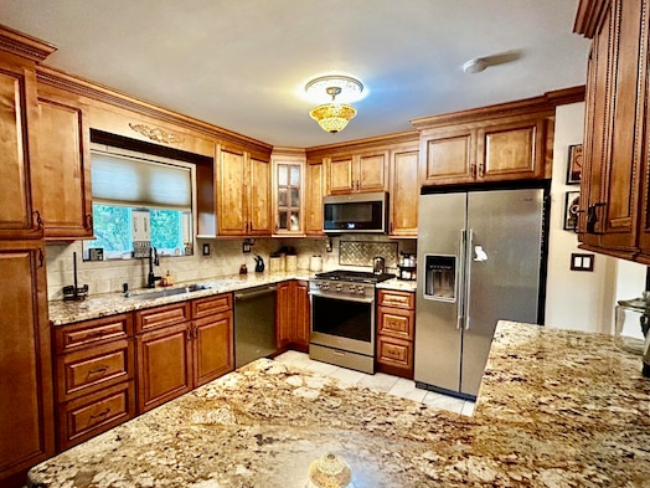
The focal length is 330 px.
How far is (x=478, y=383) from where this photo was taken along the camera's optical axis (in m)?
2.73

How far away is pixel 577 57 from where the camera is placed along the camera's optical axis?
6.26ft

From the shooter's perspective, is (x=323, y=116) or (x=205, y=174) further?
(x=205, y=174)

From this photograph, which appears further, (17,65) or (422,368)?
(422,368)

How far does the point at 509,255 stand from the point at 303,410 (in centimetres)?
225

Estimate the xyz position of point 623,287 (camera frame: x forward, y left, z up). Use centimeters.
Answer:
(215, -189, -28)

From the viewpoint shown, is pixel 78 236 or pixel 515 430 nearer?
pixel 515 430

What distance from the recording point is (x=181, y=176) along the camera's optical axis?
10.7 ft

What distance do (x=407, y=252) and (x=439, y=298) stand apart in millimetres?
894

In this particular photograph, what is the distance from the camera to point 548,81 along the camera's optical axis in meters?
2.24

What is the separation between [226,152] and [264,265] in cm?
151

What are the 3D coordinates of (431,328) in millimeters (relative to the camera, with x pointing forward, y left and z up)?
(2956, -935, -751)

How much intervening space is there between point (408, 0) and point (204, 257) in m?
2.92

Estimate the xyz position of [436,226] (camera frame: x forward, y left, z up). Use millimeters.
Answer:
(2897, -952, 145)

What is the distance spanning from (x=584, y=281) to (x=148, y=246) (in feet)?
11.5

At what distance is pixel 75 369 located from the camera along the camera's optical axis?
1.94 m

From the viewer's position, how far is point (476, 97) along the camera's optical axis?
251 cm

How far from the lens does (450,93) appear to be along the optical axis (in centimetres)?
243

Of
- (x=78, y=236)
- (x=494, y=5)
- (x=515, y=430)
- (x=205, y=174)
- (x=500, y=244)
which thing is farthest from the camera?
(x=205, y=174)

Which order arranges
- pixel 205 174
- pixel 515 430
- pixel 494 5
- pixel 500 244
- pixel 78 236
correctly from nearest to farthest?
pixel 515 430
pixel 494 5
pixel 78 236
pixel 500 244
pixel 205 174

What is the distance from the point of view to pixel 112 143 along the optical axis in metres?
2.69

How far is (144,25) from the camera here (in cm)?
158

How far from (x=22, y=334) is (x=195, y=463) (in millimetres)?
1642
